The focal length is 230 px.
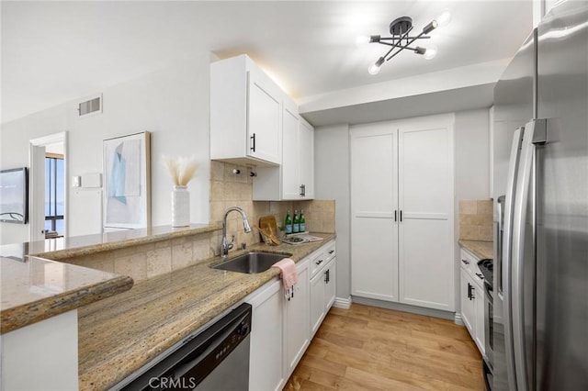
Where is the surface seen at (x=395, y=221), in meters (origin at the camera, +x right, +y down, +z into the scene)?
(1.18, 0.31, 2.71)

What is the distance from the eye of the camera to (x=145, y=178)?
194 cm

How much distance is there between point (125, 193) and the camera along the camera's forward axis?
2.07m

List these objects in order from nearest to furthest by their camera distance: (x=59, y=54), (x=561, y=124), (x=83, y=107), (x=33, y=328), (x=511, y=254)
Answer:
1. (x=33, y=328)
2. (x=561, y=124)
3. (x=511, y=254)
4. (x=59, y=54)
5. (x=83, y=107)

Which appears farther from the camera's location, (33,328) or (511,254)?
(511,254)

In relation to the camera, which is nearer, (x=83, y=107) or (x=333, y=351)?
(x=333, y=351)

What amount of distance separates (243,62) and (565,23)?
5.14ft

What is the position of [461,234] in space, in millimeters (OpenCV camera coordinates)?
(1763, 411, 2441)

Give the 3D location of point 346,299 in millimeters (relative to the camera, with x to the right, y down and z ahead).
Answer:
(638, 1260, 2805)

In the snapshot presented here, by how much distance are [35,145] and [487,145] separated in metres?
5.33

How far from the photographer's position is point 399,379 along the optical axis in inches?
67.5

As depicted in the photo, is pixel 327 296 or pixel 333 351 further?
pixel 327 296

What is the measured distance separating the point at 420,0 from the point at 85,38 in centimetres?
219

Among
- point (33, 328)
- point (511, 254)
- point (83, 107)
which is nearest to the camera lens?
point (33, 328)

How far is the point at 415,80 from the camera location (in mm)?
2096

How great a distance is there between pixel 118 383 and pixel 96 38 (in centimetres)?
210

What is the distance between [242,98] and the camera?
5.41 feet

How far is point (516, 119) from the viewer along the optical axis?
77cm

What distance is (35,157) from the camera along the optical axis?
301 centimetres

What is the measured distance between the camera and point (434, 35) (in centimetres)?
162

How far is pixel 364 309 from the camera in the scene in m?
2.75

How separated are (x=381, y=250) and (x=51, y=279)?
2.80 meters

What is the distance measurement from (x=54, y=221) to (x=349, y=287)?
18.2ft
